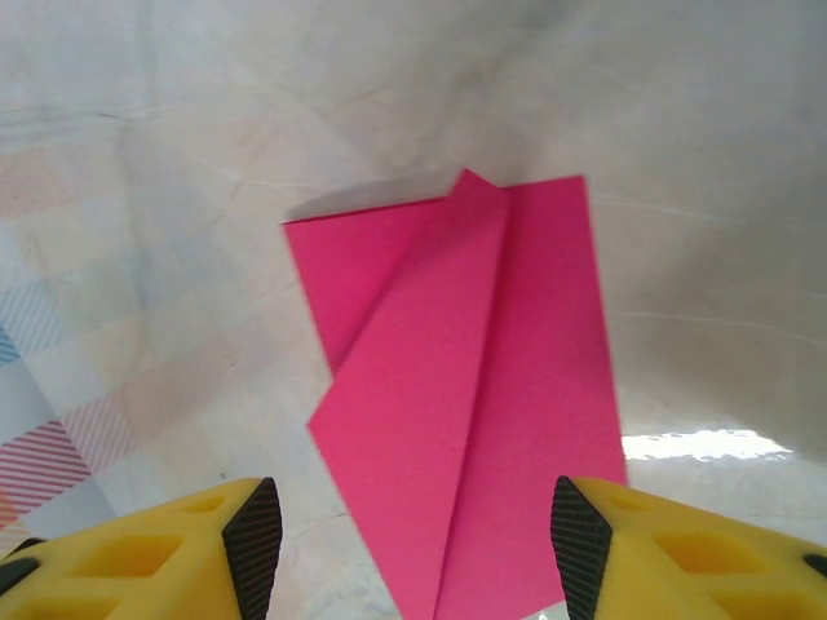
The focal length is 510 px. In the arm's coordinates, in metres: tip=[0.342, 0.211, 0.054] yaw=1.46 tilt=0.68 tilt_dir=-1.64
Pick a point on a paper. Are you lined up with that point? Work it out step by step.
Paper: at (455, 306)
Spot straight below the gripper: (526, 390)
Gap right in the picture ~ -0.018 m
Gap up in the picture ~ 0.018 m
Picture right, in the arm's axes = (cos(yaw), sin(yaw)) = (cos(1.46), sin(1.46)) = (0.111, 0.994)
Picture up, in the arm's axes = (-sin(yaw), cos(yaw)) = (-0.994, 0.111)
Move = gap right * picture right + gap up * picture up = -0.018 * (0.111, 0.994) + 0.018 * (-0.994, 0.111) = (-0.020, -0.016) m
New position = tip + move = (0.342, 0.211) + (-0.020, -0.016) = (0.322, 0.195) m
Distance to move = sqrt((-0.020)**2 + (-0.016)**2) = 0.026 m
Lined up (within 0.02 m)? 0.026 >= 0.02, so no
